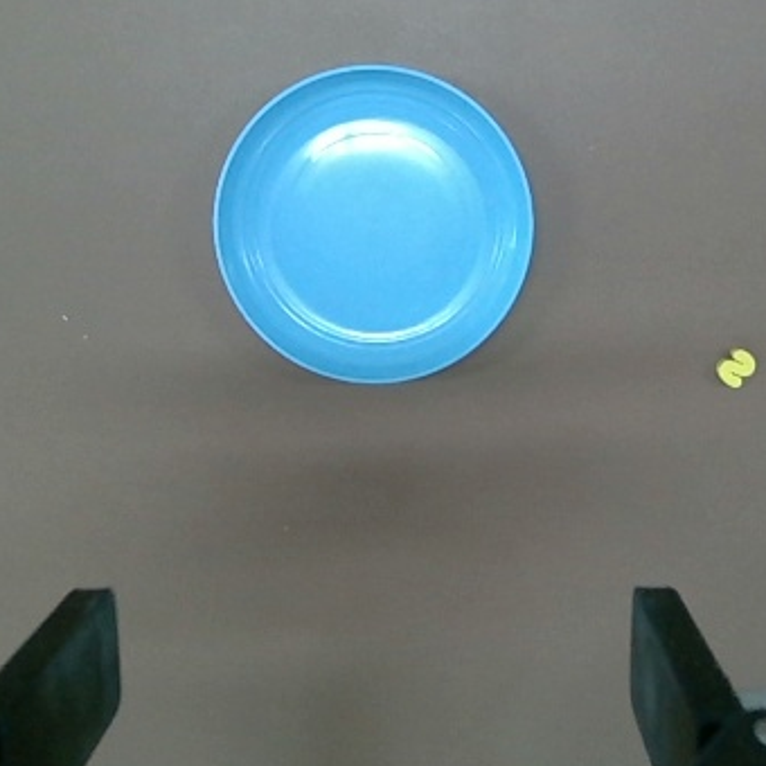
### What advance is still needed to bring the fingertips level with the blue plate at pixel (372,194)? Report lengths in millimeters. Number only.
400

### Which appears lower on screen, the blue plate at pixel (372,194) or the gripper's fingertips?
the gripper's fingertips

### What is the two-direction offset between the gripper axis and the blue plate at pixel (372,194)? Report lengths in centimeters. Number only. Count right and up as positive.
[-2.8, 8.1]

